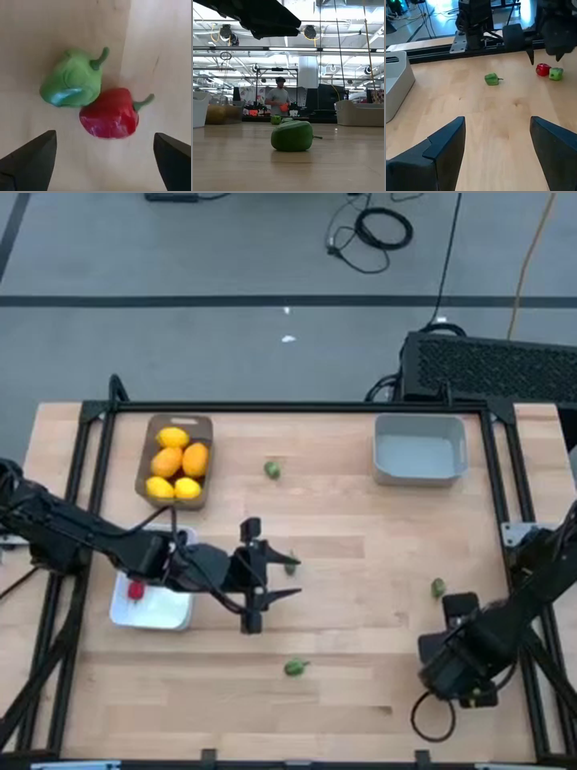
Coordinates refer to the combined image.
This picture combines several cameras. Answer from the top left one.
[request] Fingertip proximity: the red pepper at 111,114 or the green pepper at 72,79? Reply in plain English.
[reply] Pretty sure it's the red pepper.
